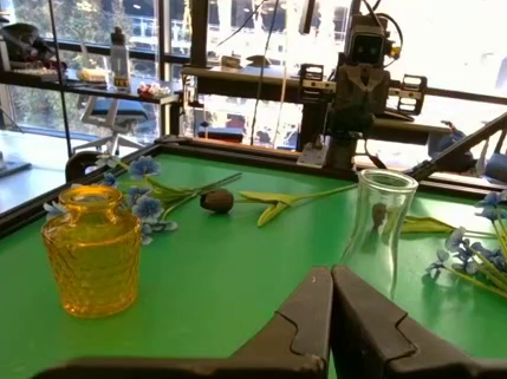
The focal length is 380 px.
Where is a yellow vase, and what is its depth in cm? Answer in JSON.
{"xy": [92, 236], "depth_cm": 29.1}
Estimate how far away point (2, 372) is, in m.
0.260
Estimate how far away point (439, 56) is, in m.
3.193
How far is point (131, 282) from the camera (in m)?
0.326
